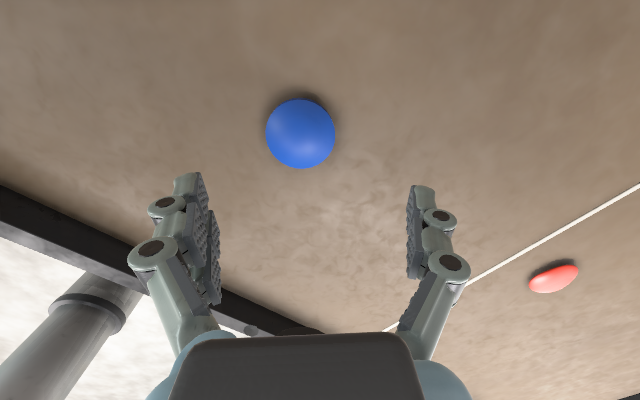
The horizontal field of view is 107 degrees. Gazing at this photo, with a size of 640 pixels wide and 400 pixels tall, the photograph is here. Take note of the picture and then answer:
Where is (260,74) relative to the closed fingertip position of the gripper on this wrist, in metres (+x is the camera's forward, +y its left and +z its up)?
(0.138, 0.065, 0.149)

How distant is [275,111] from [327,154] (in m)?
0.09

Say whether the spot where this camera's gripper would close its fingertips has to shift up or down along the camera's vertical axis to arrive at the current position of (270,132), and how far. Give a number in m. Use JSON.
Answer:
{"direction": "up", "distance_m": 0.085}

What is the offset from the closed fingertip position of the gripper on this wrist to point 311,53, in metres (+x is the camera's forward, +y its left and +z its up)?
(0.128, 0.004, 0.168)

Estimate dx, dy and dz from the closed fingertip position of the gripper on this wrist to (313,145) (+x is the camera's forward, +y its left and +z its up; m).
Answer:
(0.150, 0.002, 0.068)

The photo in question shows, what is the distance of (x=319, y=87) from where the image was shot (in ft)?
0.96

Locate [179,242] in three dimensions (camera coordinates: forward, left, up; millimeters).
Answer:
(91, 53, -16)

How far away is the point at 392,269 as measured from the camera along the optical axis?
1.540 feet

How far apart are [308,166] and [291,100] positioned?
0.09m

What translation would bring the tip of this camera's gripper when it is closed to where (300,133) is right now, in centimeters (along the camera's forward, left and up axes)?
(14.0, 1.7, 8.0)

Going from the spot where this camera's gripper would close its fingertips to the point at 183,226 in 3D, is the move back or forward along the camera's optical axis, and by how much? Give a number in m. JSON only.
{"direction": "back", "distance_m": 0.053}

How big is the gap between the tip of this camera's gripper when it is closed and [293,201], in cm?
23.6

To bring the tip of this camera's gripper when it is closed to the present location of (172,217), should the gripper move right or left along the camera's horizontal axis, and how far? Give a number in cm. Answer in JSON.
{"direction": "left", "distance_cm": 5.5}

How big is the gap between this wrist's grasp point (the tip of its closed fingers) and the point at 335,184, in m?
0.22

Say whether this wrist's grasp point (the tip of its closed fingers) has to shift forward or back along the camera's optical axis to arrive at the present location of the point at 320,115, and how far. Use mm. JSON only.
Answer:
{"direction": "forward", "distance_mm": 144}

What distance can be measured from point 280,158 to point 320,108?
0.268 feet

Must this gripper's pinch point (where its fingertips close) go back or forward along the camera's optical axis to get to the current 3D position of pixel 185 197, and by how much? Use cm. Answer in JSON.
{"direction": "back", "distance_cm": 3.4}

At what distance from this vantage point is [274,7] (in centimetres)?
25.1

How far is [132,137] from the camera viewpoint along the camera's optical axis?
0.32m

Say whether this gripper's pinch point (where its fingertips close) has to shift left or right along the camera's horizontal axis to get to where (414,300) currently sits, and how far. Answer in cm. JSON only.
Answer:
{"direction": "right", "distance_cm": 3.7}
